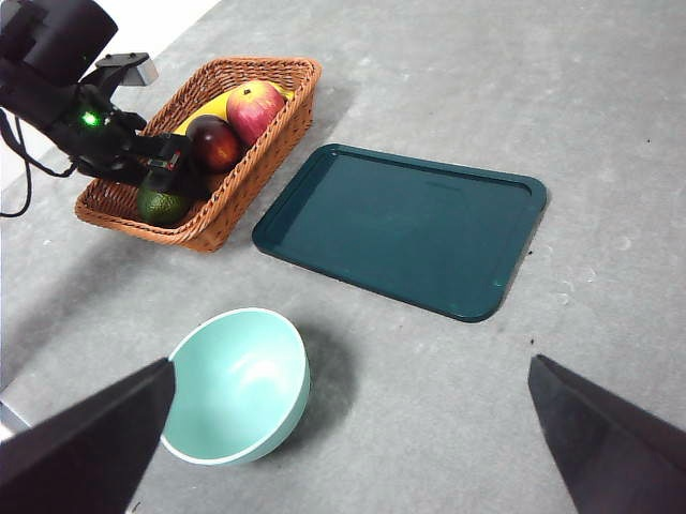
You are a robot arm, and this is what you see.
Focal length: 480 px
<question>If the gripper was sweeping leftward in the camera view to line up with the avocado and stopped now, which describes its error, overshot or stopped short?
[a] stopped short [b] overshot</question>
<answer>[a]</answer>
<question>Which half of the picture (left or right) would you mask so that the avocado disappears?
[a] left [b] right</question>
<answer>[a]</answer>
